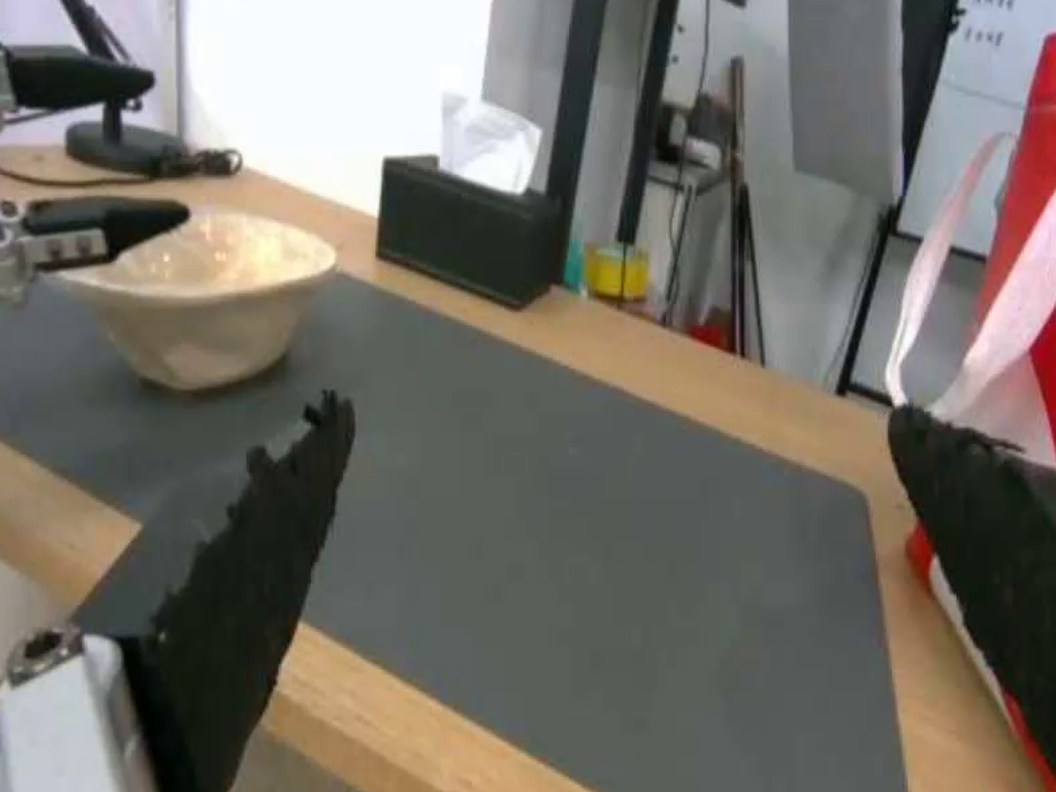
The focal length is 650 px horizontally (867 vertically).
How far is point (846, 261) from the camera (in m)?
3.001
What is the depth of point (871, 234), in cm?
293.3
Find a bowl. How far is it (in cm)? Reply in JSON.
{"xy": [199, 305], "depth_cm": 41.0}
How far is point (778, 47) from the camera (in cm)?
288.4
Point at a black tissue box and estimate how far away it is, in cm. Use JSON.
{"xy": [490, 242], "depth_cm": 76.6}
